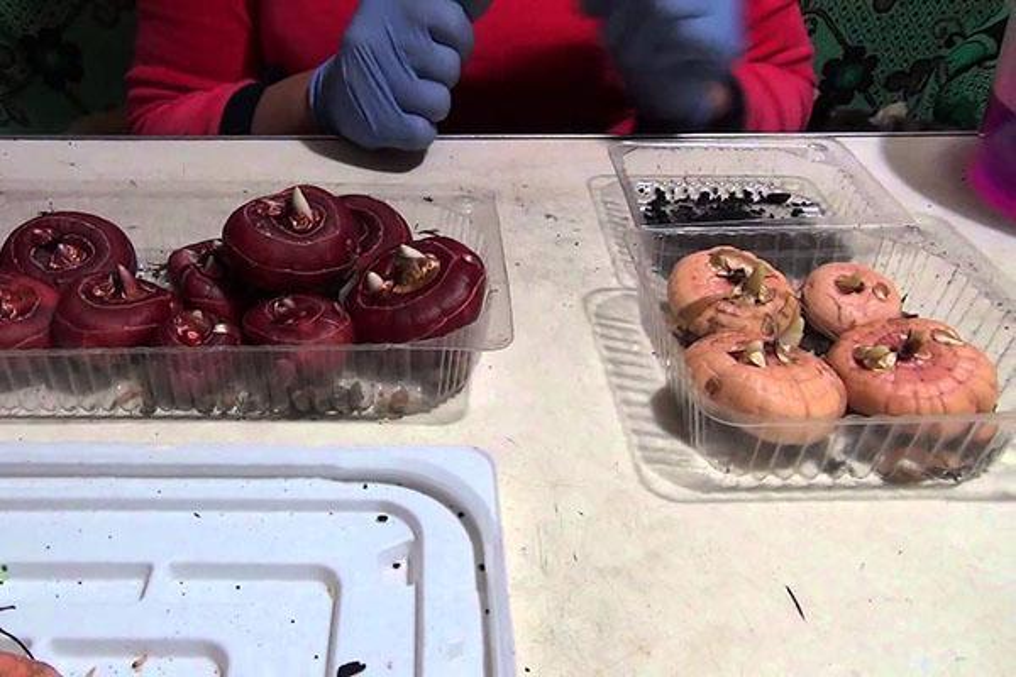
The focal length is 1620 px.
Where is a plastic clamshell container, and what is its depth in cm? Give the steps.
Pixel: (849, 439)
Endpoints: (646, 327), (1015, 374)
Span in the image = sqrt((1015 - 646)**2 + (374 - 327)**2) = 372 px
Real span ~ 18.3 cm
Depth = focal length * real span / span in the image = 1620 * 18.3 / 372 = 79.7 cm
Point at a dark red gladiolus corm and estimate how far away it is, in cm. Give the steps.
Pixel: (419, 291)
Endpoints: (353, 319), (483, 266)
Span in the image = sqrt((483 - 353)**2 + (319 - 266)**2) = 140 px
Real span ~ 6.6 cm
Depth = focal length * real span / span in the image = 1620 * 6.6 / 140 = 76.4 cm
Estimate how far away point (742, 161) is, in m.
0.98
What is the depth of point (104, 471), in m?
0.71
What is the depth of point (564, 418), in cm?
76.2
